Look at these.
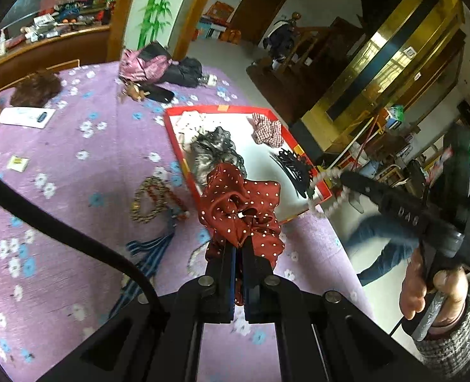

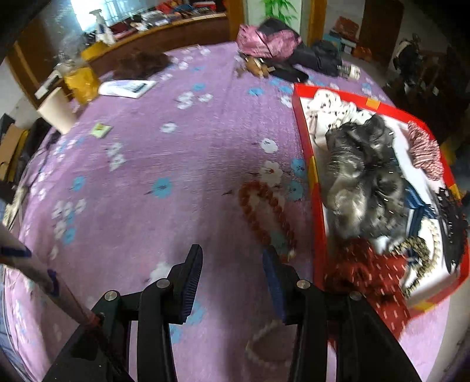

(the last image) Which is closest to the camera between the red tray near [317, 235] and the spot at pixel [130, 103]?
red tray near [317, 235]
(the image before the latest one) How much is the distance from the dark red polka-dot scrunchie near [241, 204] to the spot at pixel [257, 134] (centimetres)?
31.6
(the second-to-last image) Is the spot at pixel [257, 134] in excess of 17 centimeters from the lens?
yes
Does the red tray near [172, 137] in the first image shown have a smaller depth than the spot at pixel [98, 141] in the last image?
no
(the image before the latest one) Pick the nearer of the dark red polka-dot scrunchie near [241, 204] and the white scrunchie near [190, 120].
dark red polka-dot scrunchie
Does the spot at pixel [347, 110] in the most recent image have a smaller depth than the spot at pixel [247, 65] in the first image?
yes
